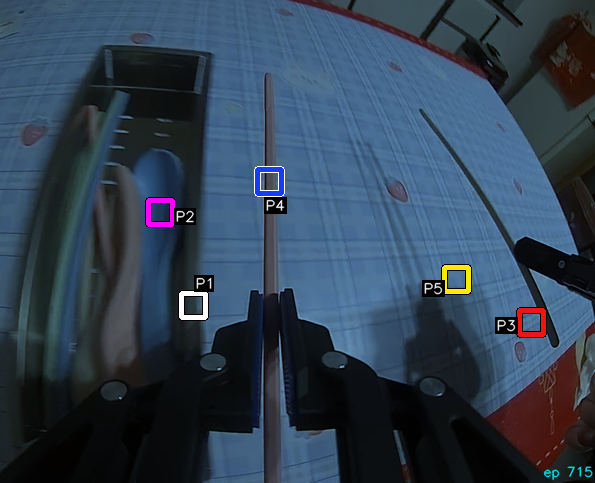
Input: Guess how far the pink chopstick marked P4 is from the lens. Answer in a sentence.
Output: Along the camera's viewing axis, the pink chopstick marked P4 is 16.3 cm out.
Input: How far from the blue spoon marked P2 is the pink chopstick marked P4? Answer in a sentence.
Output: distance from the pink chopstick marked P4 to the blue spoon marked P2 is roughly 6.6 cm
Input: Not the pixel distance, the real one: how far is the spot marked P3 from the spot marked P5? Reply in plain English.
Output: Straight-line distance, the spot marked P3 to the spot marked P5: 15.3 cm.
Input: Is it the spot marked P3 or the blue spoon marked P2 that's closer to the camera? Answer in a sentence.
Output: Of the spot marked P3 and the blue spoon marked P2, the lower depth value goes to the blue spoon marked P2.
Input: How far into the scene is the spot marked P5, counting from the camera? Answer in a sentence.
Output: The distance between the lens and the spot marked P5 is 27.0 cm.
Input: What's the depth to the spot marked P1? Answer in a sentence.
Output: The z-distance from the camera to the spot marked P1 is 14.1 cm.
